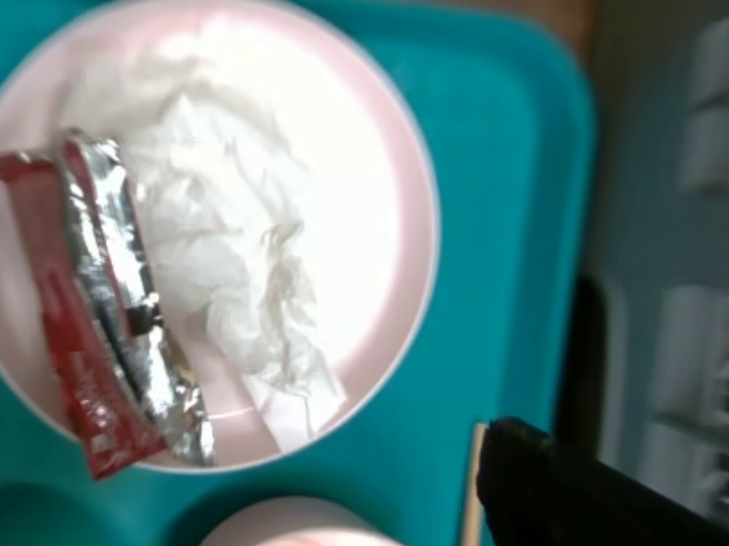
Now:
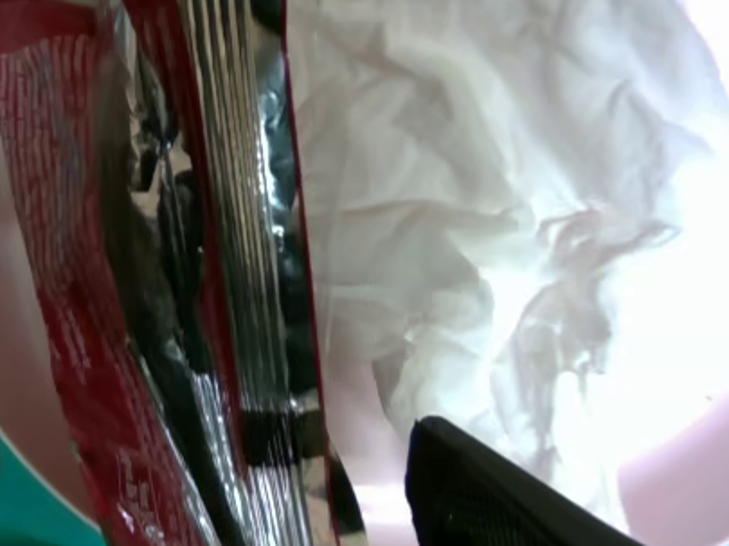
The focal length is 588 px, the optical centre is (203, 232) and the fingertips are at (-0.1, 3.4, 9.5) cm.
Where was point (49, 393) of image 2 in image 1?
[40, 349]
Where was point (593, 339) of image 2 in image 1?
[289, 281]
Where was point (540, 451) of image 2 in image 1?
[284, 348]
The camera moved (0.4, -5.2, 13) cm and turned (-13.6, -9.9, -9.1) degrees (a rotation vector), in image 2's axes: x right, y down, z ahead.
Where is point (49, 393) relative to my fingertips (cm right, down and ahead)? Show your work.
In image 1: (40, 349)
Lens distortion: small
With the camera's turn undone = (40, 349) rotated by (13.6, 9.9, 9.1) degrees = (142, 189)
Disparity in y = 189 - 393 = -204 px
Pixels from centre = 189 - 232 = -43 px
Depth = (focal length * move down - pixels from centre * move ahead) / disparity = (588 * (-5.2) - (-43) * 13) / (-204) = (-3057.6 - (-559)) / (-204) = -2498.6 / (-204) = 12.2 cm
Right of the camera = (x - centre x) * depth / focal length = (49 - 203) * 12.2 / 588 = -3.2 cm
Down from the camera = (y - centre y) * depth / focal length = (393 - 232) * 12.2 / 588 = 3.3 cm
Offset = (right, down, depth) - fingertips = (-3.2, 3.3, 12.2) - (-0.1, 3.4, 9.5) = (-3.1, -0.1, 2.7) cm
Is that point where the fingertips would close? no
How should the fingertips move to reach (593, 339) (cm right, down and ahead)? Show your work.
In image 1: (289, 281)
Lens distortion: small
With the camera's turn undone = (289, 281) rotated by (13.6, 9.9, 9.1) degrees = (399, 162)
Disparity in x = 399 - 593 = -194 px
Pixels from centre = 399 - 203 = 196 px
Depth = (focal length * move right - pixels from centre * move ahead) / disparity = (588 * 0.4 - 196 * 13) / (-194) = (235.2 - 2548) / (-194) = -2312.8 / (-194) = 11.9 cm
Right of the camera = (x - centre x) * depth / focal length = (593 - 203) * 11.9 / 588 = 7.9 cm
Down from the camera = (y - centre y) * depth / focal length = (339 - 232) * 11.9 / 588 = 2.2 cm
Offset = (right, down, depth) - fingertips = (7.9, 2.2, 11.9) - (-0.1, 3.4, 9.5) = (8.0, -1.2, 2.4) cm
Is that point where the fingertips would close? no
